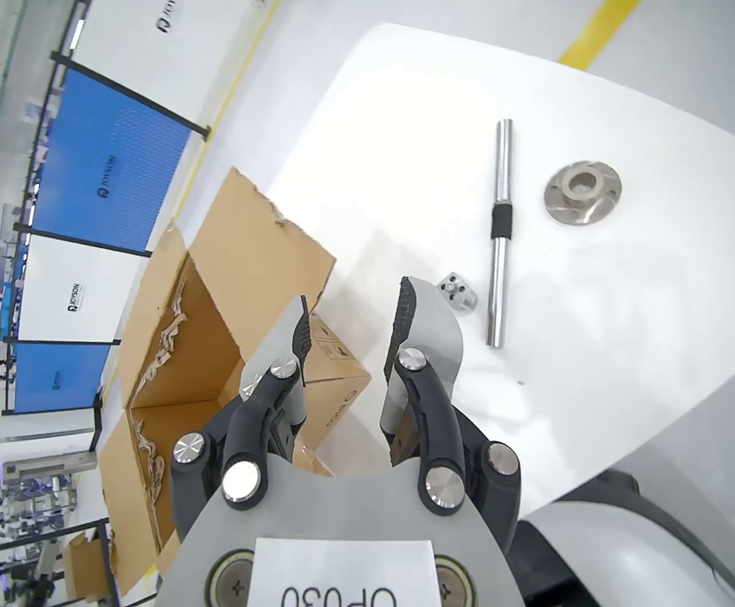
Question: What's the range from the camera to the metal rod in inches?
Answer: 10.3 inches.

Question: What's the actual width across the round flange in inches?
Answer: 2.3 inches.

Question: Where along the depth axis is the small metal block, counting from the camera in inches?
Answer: 11.2 inches.

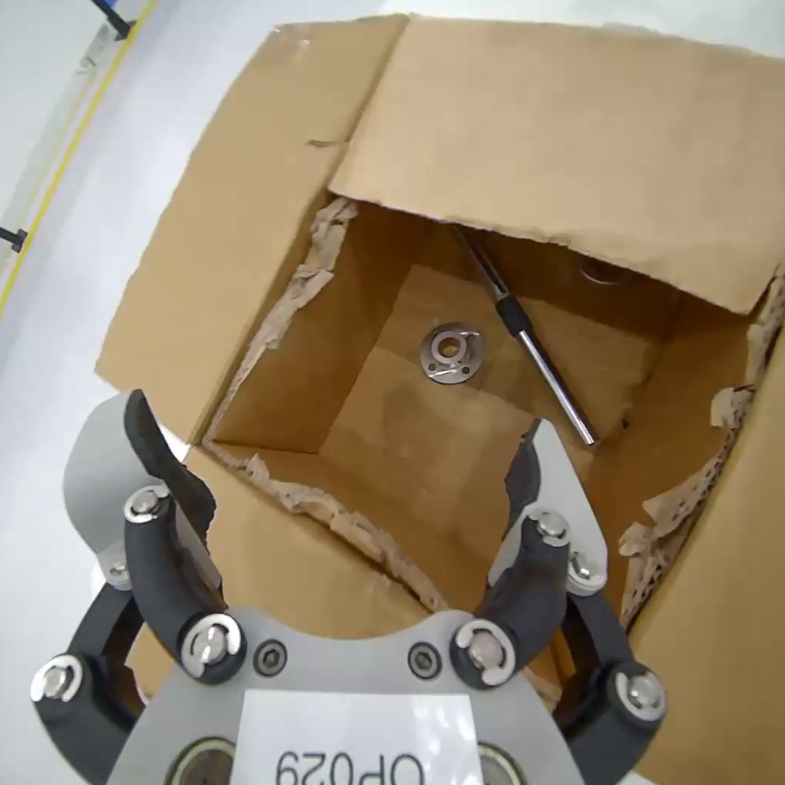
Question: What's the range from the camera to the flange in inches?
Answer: 13.0 inches.

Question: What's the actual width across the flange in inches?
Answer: 2.2 inches.

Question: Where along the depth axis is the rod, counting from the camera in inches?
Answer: 11.3 inches.

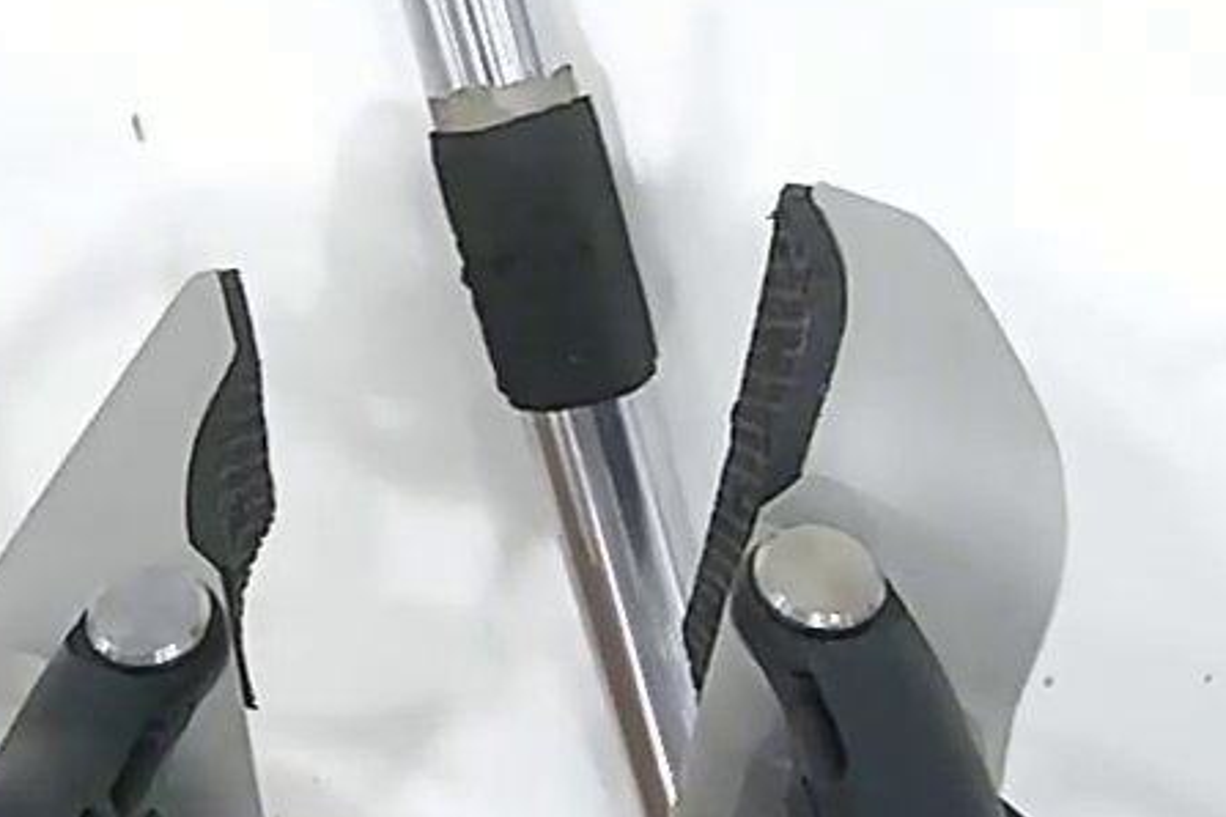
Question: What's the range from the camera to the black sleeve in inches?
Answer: 5.5 inches.

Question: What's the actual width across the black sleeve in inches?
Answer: 0.7 inches.

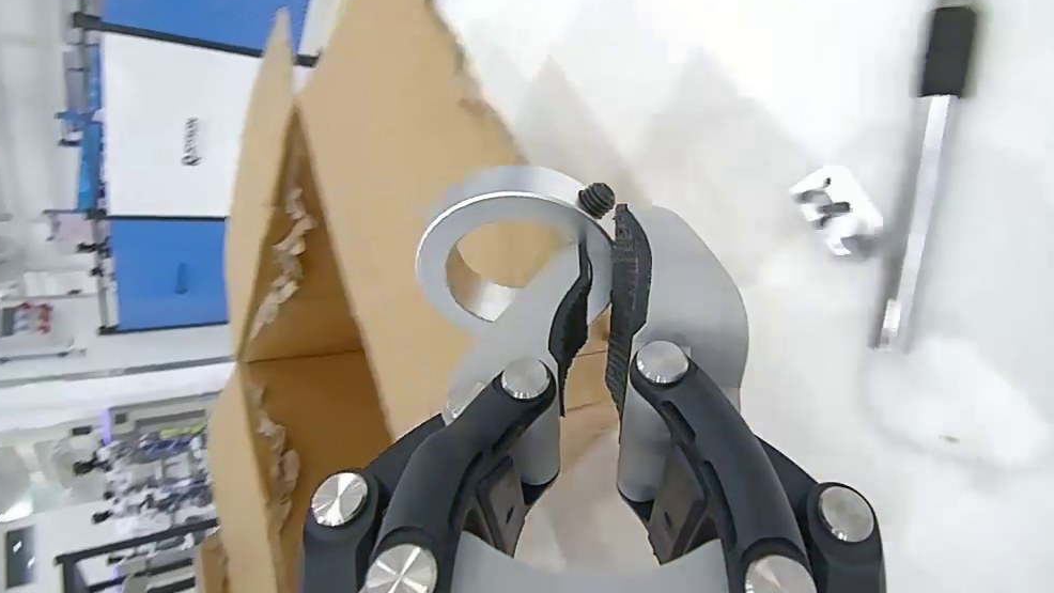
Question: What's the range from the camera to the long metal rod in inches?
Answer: 7.2 inches.

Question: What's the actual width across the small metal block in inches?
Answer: 1.0 inches.

